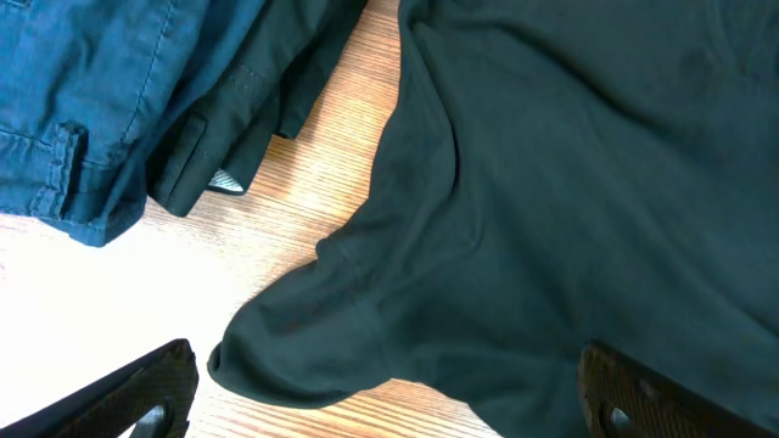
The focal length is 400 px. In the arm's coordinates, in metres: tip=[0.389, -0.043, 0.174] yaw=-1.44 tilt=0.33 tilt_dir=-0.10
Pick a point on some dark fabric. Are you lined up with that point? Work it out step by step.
Dark fabric: pixel (258, 104)
Where the gripper would land: (368, 235)
Offset right in the picture ≈ -0.060 m
Offset up in the picture ≈ 0.080 m
Picture right, in the arm's axes = (cos(yaw), sin(yaw)) = (cos(-1.44), sin(-1.44)) = (0.130, -0.991)
Picture up, in the arm's axes = (-sin(yaw), cos(yaw)) = (0.991, 0.130)
Move = offset right × picture right + offset up × picture up = -0.060 × (0.130, -0.991) + 0.080 × (0.991, 0.130) = (0.071, 0.070) m
New position = tip + move = (0.389, -0.043) + (0.071, 0.070) = (0.460, 0.027) m
Distance to move = √(0.071² + 0.070²) = 0.100 m
Lined up (within 0.02 m)? 0.100 ≥ 0.02, so no
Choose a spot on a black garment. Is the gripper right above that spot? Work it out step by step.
Black garment: pixel (564, 224)
Where the gripper would land: (368, 235)
Offset right in the picture ≈ 0.141 m
Offset up in the picture ≈ 0.008 m
Picture right, in the arm's axes = (cos(yaw), sin(yaw)) = (cos(-1.44), sin(-1.44)) = (0.130, -0.991)
Picture up, in the arm's axes = (-sin(yaw), cos(yaw)) = (0.991, 0.130)
Move = offset right × picture right + offset up × picture up = 0.141 × (0.130, -0.991) + 0.008 × (0.991, 0.130) = (0.026, -0.139) m
New position = tip + move = (0.389, -0.043) + (0.026, -0.139) = (0.415, -0.182) m
Distance to move = √(0.026² + (-0.139)²) = 0.141 m
Lined up (within 0.02 m)? 0.141 ≥ 0.02, so no
